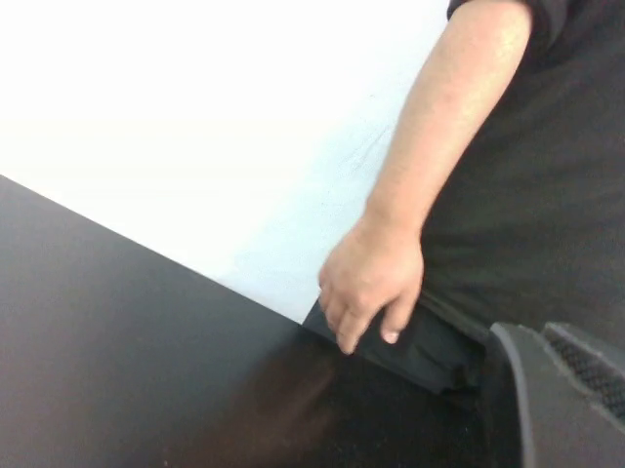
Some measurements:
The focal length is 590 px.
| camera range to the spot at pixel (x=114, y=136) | 63.9 cm |
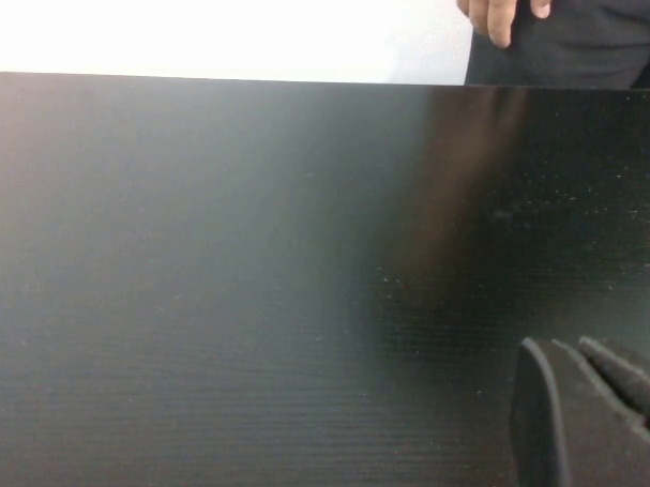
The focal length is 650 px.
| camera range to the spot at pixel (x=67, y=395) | 28.1 cm |
